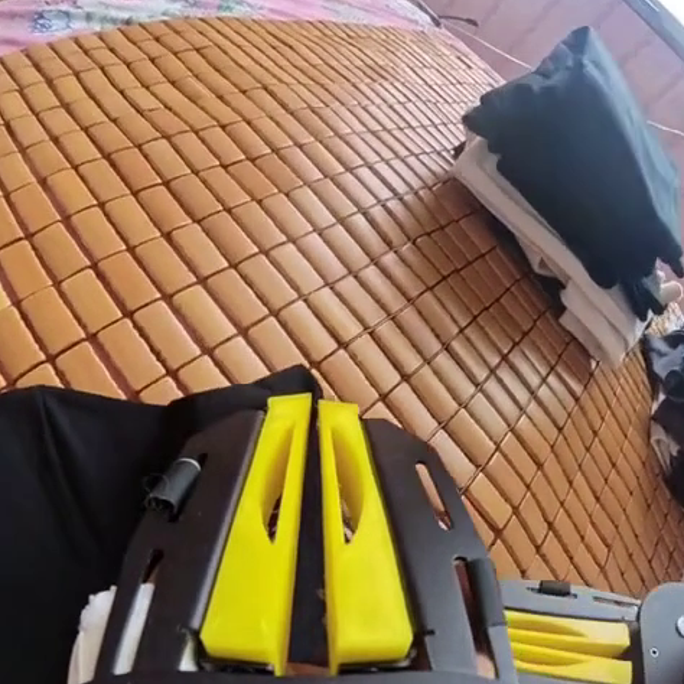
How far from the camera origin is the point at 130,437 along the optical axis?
0.547 ft

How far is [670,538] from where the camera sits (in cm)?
35.1

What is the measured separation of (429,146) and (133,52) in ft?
1.00

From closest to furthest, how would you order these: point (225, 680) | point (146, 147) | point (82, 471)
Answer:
point (225, 680), point (82, 471), point (146, 147)

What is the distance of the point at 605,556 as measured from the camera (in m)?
0.28

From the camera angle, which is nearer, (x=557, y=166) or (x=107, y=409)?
(x=107, y=409)

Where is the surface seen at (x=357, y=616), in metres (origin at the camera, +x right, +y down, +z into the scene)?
(0.003, 0.046, 0.059)

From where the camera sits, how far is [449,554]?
0.232 ft

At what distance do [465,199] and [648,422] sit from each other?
33.5 centimetres

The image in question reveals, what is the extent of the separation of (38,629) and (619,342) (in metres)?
0.47

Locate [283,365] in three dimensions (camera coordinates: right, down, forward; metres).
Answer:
(-0.033, 0.013, 0.228)

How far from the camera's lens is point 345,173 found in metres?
0.32

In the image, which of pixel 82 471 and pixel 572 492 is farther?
pixel 572 492

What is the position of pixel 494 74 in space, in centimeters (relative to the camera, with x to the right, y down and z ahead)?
(28.9, -51.1, 65.6)

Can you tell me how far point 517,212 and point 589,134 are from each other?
0.326 feet

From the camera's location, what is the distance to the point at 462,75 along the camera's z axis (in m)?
0.57

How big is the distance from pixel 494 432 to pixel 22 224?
1.111 feet

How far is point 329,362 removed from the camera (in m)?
0.24

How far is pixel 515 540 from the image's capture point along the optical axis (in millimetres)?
247

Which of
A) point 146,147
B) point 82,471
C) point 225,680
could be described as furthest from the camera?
point 146,147

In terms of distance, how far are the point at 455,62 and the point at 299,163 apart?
1.629 feet

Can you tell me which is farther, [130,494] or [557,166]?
[557,166]

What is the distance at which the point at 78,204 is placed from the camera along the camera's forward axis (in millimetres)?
210
